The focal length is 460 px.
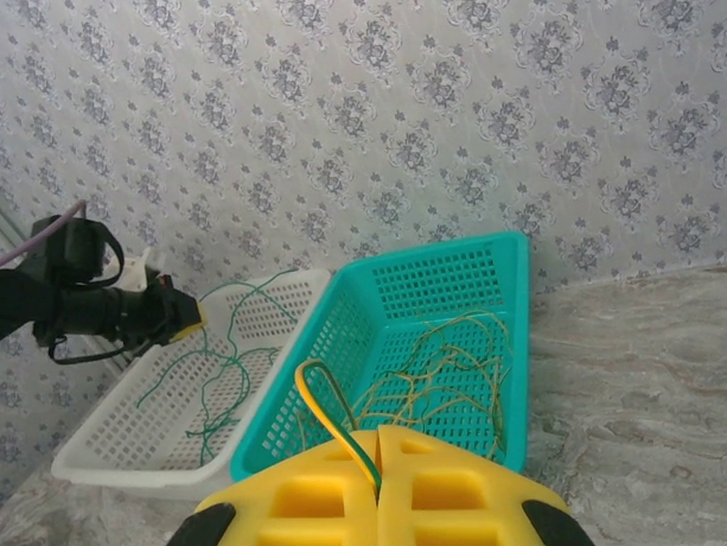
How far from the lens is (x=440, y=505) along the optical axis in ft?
0.239

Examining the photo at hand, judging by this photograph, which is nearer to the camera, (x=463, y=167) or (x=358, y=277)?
(x=463, y=167)

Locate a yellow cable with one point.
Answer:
[326,418]

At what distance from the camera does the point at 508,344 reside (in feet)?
1.803

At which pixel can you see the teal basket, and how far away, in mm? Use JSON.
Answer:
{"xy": [520, 347], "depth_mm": 400}

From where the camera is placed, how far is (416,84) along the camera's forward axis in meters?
0.528

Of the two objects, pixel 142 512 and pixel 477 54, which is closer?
pixel 477 54

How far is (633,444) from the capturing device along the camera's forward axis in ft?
1.303

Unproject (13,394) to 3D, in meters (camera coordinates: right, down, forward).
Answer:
(-0.590, 0.205, 0.783)

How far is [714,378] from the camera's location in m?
0.417

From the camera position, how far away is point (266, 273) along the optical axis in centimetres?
74.6

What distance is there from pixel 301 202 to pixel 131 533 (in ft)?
1.507

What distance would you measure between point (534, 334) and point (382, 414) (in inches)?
8.25

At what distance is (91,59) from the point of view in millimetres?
611

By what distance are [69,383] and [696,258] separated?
103.5cm

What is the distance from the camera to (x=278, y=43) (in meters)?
0.540

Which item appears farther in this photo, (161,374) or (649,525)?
(161,374)

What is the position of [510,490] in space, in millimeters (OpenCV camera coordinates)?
(21, 31, 65)

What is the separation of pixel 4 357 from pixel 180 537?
3.065 feet
